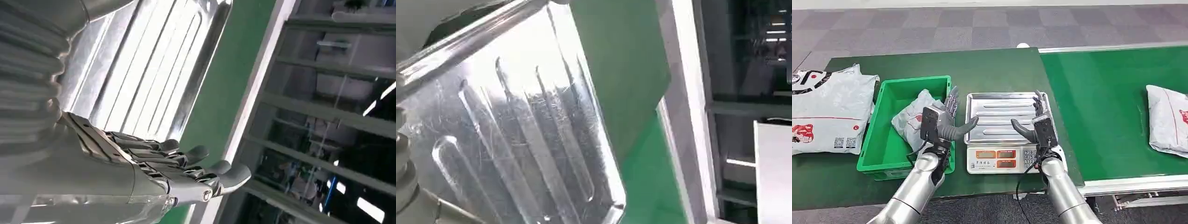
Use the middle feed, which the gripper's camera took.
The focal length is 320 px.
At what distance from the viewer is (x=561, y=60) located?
0.333m

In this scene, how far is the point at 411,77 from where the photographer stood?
202mm

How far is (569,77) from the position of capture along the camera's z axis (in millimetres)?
346

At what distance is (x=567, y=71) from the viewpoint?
0.342m

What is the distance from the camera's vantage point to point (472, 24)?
0.237 meters

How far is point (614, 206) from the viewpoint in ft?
1.463
